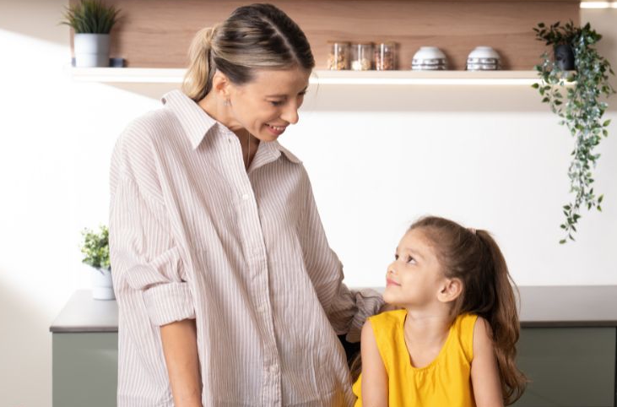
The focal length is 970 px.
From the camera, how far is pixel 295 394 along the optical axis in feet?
6.13

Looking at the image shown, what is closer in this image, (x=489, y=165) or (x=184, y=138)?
(x=184, y=138)

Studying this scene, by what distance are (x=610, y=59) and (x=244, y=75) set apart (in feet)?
6.28

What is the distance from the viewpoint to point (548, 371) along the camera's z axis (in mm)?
2760

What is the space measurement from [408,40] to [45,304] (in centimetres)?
150

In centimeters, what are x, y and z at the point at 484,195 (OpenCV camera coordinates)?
(61, -3, 336)

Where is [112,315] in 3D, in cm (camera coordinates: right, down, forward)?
(-57, 32, 284)

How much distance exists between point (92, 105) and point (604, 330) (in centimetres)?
178

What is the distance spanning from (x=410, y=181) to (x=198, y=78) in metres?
1.58

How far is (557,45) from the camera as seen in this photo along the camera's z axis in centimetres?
318

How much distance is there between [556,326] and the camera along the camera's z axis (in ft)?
8.97

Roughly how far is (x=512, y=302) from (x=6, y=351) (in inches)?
77.5

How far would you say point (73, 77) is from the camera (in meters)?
3.10

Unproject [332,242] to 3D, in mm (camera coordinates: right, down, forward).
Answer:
(82, 135, 3360)

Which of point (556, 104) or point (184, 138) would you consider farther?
point (556, 104)

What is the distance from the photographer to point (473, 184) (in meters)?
3.35

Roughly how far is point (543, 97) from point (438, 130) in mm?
372

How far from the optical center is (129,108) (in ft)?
10.7

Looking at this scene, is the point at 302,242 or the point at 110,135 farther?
the point at 110,135

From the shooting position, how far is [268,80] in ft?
5.78

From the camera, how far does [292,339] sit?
6.16ft
